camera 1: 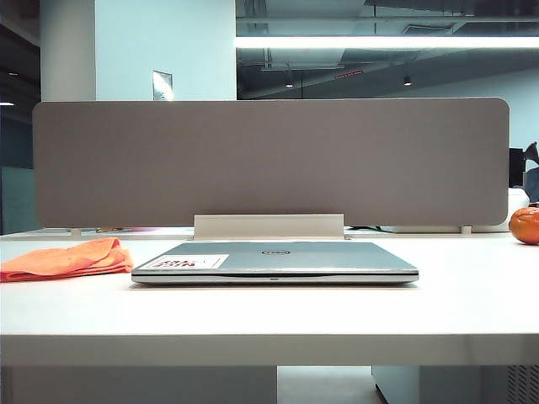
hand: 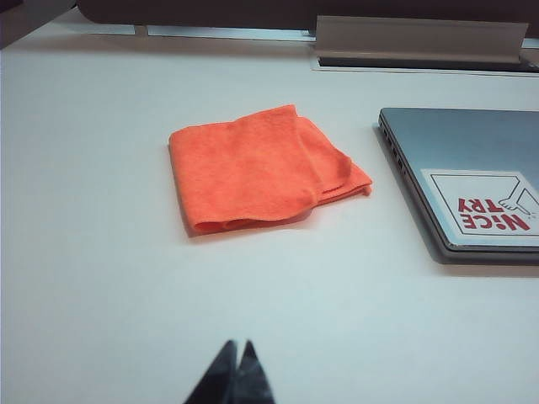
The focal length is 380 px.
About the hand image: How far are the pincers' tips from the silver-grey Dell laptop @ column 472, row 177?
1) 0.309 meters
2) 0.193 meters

1

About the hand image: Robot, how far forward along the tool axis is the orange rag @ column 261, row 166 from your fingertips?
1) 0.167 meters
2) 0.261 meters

2

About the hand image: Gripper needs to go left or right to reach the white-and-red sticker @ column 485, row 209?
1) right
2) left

1

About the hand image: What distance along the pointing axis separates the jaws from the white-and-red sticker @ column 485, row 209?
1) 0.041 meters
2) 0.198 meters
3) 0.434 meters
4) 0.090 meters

2

